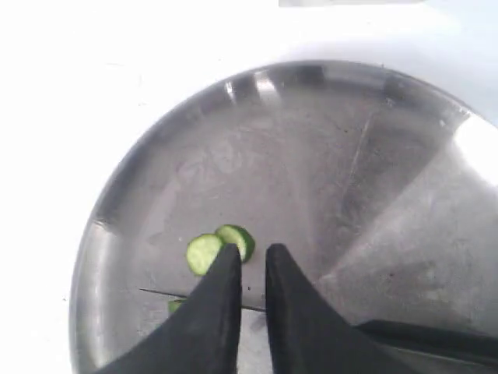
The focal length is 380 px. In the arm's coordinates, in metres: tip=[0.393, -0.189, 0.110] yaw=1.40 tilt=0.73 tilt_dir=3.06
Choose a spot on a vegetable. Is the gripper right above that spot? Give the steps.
Vegetable: pixel (234, 234)
Spot straight below the gripper: (265, 292)
Offset right in the picture: about -0.016 m
Offset up in the picture: about 0.030 m
Picture right, in the arm's axes = (cos(yaw), sin(yaw)) = (cos(1.40), sin(1.40)) = (0.170, 0.985)
Picture up, in the arm's axes = (-sin(yaw), cos(yaw)) = (-0.985, 0.170)
Move = offset right * picture right + offset up * picture up = -0.016 * (0.170, 0.985) + 0.030 * (-0.985, 0.170) = (-0.032, -0.011) m
Goal = tip + move = (0.393, -0.189) + (-0.032, -0.011) = (0.361, -0.200) m
Length of the move = sqrt((-0.032)^2 + (-0.011)^2) = 0.034 m
Lined up (within 0.02 m)? 0.034 >= 0.02, so no
